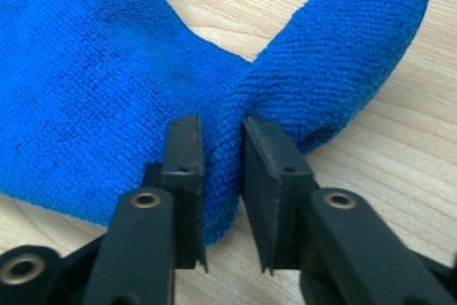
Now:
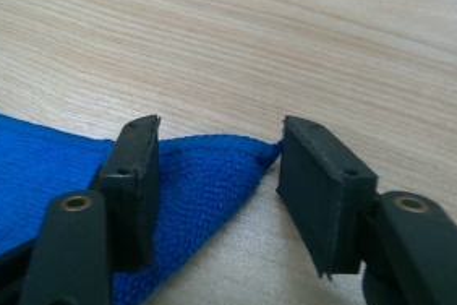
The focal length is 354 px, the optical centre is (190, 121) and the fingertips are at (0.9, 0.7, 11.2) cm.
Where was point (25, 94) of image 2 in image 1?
[256, 14]
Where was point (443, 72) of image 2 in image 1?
out of view
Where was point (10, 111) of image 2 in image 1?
[243, 24]
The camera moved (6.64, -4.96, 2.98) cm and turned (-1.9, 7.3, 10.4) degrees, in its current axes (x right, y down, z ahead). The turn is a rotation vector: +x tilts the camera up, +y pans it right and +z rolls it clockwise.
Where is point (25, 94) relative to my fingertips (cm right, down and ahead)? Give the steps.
Match in image 1: (256, 14)
Lens distortion: small
Corrected for the turn = (256, 14) rotated by (1.9, -7.3, -10.4) degrees = (190, -4)
Disparity in x = 190 - 25 = 165 px
Pixels from centre = 190 - 190 = 0 px
Depth = (focal length * move right - pixels from centre * move ahead) / disparity = (354 * 6.64 - 0 * 2.98) / 165 = (2350.56 - 0) / 165 = 2350.56 / 165 = 14.2 cm
Right of the camera = (x - centre x) * depth / focal length = (25 - 190) * 14.2 / 354 = -6.6 cm
Down from the camera = (y - centre y) * depth / focal length = (94 - 121) * 14.2 / 354 = -1.1 cm
Offset = (right, down, depth) - fingertips = (-6.6, -1.1, 14.2) - (0.9, 0.7, 11.2) = (-7.5, -1.8, 3.0) cm
Between the fingers? no
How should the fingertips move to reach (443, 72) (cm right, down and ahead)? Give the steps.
Match in image 1: out of view, so can't triangulate
Depth by eye: about 12.5 cm
Right of the camera = (x - centre x) * depth / focal length = (443 - 190) * 12.5 / 354 = 8.9 cm
Down from the camera = (y - centre y) * depth / focal length = (72 - 121) * 12.5 / 354 = -1.7 cm
Offset = (right, down, depth) - fingertips = (8.9, -1.7, 12.5) - (0.9, 0.7, 11.2) = (8.0, -2.4, 1.3) cm
Between the fingers? no
